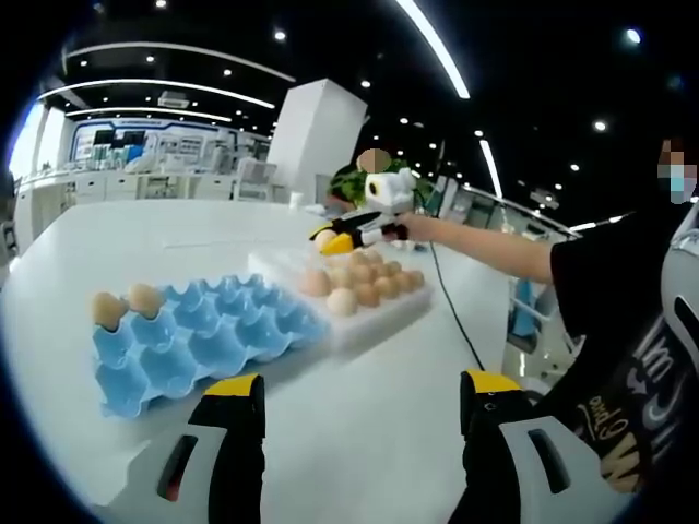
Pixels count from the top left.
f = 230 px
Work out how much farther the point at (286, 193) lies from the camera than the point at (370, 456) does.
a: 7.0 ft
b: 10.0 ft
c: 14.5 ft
b
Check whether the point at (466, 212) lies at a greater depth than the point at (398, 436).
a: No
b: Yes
b
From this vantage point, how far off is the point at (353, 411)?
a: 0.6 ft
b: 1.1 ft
a
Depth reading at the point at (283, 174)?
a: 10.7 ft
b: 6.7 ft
a
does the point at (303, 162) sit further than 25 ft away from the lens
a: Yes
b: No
b
